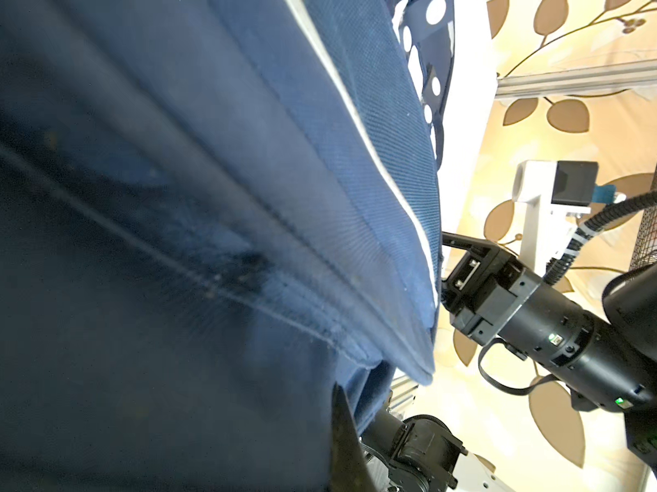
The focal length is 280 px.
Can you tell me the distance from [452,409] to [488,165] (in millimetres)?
590

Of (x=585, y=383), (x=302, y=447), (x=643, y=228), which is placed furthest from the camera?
(x=643, y=228)

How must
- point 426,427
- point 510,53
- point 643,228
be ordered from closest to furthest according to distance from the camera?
point 426,427
point 643,228
point 510,53

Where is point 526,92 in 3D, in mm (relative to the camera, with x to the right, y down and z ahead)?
(498, -364, 709)

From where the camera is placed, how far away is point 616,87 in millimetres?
617

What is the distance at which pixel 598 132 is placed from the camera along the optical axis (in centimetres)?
62.4

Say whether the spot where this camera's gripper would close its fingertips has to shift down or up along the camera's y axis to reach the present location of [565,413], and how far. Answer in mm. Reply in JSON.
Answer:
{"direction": "down", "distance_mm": 264}

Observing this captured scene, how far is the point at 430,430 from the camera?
1.362 feet

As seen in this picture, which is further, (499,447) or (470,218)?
(470,218)

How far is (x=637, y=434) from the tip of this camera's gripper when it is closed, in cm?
26.4

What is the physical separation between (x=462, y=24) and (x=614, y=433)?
2.426ft

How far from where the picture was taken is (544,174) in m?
0.222

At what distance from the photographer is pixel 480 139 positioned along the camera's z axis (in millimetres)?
685

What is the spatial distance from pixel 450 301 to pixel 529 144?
653 millimetres

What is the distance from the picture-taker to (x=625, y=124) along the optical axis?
23.67 inches

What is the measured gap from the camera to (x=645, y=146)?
577 millimetres

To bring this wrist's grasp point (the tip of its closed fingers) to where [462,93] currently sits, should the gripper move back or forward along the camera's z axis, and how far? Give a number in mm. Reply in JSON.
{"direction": "forward", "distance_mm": 435}

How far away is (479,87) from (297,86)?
0.689m

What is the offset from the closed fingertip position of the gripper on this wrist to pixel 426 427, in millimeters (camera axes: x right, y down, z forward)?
(150, 206, 325)

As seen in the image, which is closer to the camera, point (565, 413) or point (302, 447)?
point (302, 447)

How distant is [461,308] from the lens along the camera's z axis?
0.234 meters

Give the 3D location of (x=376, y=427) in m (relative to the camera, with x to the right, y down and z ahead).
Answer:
(0.075, 0.268, 0.436)

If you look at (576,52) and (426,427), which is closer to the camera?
(426,427)

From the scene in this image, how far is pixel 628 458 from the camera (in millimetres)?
511

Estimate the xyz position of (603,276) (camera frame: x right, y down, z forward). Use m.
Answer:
(0.559, 0.058, 0.575)

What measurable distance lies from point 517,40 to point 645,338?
670 millimetres

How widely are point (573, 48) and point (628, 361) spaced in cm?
68.1
